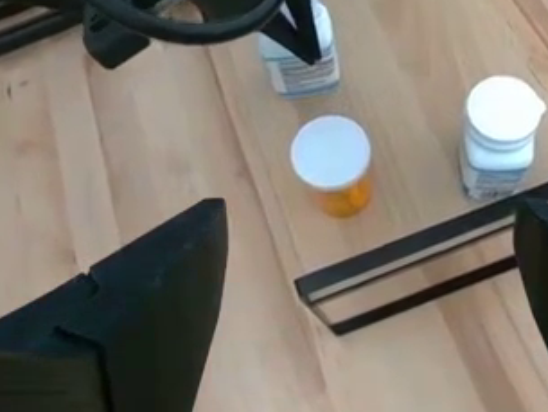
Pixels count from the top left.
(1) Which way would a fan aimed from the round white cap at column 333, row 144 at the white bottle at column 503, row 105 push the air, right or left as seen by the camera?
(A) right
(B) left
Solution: A
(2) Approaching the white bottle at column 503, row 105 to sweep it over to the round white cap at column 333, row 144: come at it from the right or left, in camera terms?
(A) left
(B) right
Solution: B
